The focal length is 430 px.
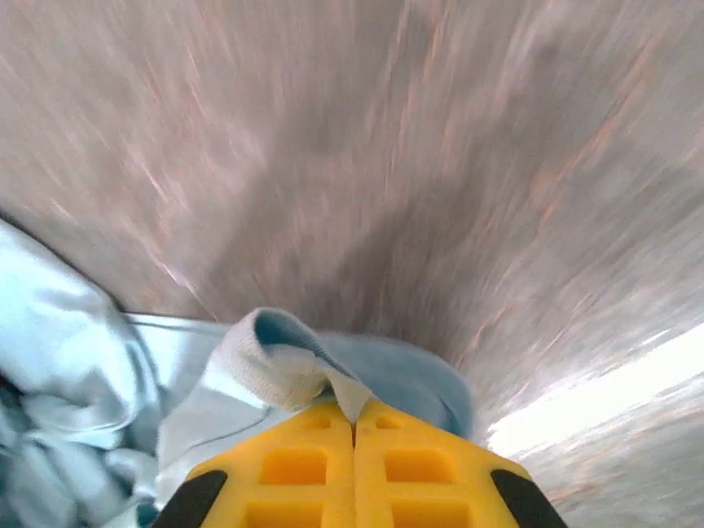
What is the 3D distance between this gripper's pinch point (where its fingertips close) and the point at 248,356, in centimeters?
2.9

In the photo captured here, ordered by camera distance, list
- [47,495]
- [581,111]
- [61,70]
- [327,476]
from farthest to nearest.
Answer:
[47,495]
[61,70]
[581,111]
[327,476]

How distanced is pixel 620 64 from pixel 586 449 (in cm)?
10.9

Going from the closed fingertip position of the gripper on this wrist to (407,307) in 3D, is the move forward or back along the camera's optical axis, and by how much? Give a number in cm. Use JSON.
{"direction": "forward", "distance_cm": 4.5}

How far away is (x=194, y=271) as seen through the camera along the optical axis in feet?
0.560

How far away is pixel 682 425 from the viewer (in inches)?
4.62

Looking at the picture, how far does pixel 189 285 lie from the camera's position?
0.573ft

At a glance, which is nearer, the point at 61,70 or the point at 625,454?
the point at 625,454

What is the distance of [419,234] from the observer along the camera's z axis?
12.8cm

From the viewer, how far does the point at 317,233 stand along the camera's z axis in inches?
5.60

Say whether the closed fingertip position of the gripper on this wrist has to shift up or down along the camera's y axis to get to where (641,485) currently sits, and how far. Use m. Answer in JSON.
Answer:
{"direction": "down", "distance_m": 0.033}

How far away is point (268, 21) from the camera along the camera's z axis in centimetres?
12.4

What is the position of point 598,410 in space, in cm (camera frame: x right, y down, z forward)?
(7.1, 4.4, 12.5)

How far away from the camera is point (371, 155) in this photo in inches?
4.95

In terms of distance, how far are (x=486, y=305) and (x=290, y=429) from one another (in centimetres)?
7.4

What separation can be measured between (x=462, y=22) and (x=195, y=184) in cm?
10.3

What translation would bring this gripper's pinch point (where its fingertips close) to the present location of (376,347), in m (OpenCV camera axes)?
(0.007, -0.006, 0.054)

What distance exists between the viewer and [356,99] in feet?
0.399

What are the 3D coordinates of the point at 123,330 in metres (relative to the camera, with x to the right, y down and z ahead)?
(-0.108, 0.032, 0.197)

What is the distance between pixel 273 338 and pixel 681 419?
11.3 cm

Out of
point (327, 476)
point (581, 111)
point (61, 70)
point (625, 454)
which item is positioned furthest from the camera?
point (61, 70)

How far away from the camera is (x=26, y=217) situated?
20.3 centimetres

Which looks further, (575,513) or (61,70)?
(61,70)

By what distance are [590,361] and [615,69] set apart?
0.076 metres

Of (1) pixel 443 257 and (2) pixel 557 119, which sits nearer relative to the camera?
(2) pixel 557 119

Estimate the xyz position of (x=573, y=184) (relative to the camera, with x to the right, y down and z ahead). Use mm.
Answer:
(55, -19, 107)

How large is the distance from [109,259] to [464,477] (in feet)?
0.594
